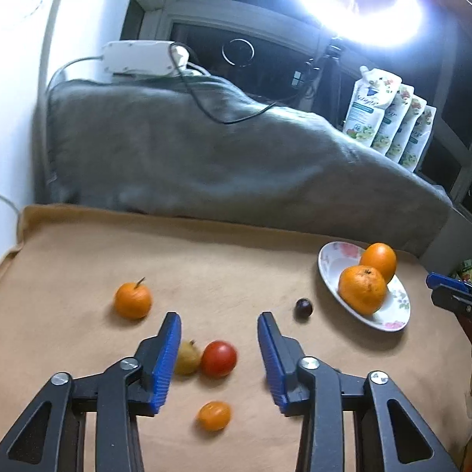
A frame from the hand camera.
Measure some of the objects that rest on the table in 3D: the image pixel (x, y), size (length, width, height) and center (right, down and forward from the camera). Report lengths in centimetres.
- red tomato: [219, 358]; [2.9, 2.7, 2.1]; [-1.5, 10.7, 18.4] cm
- dark purple grape: [303, 308]; [2.2, 1.5, 1.5]; [7.9, 8.5, 26.2] cm

